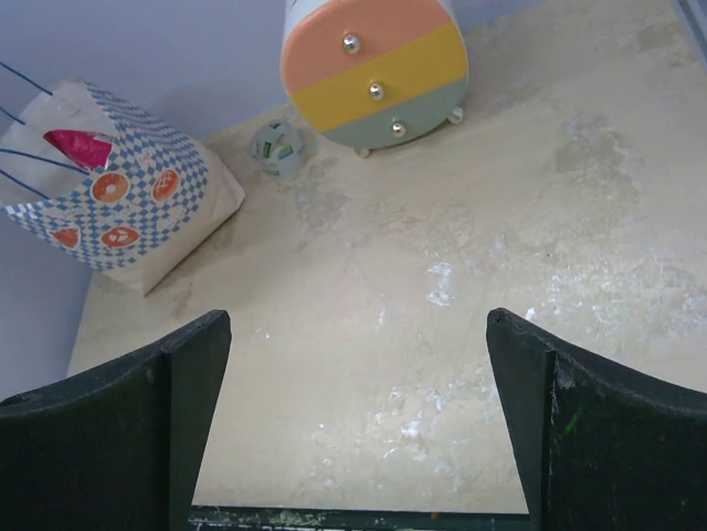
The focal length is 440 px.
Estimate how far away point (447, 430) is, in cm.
49.8
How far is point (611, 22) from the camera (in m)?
0.59
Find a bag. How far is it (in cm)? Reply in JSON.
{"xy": [130, 215], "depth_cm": 62.8}
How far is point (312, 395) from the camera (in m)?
0.59
